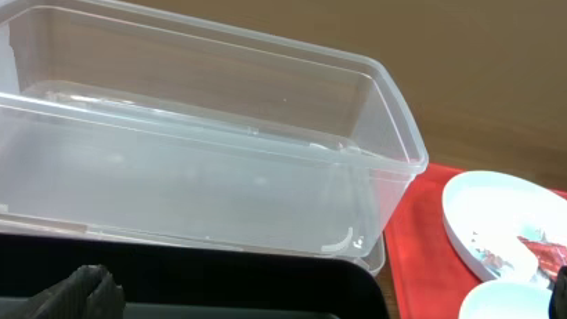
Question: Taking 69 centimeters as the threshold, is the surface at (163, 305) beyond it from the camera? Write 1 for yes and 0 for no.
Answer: 0

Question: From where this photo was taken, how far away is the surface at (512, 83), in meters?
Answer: 0.612 meters

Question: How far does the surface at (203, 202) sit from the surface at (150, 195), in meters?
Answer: 0.034 meters

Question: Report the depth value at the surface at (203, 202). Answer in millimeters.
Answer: 302 millimeters

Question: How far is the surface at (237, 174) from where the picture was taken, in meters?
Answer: 0.286 meters

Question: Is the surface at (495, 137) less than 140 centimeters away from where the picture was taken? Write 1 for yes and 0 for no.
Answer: 1

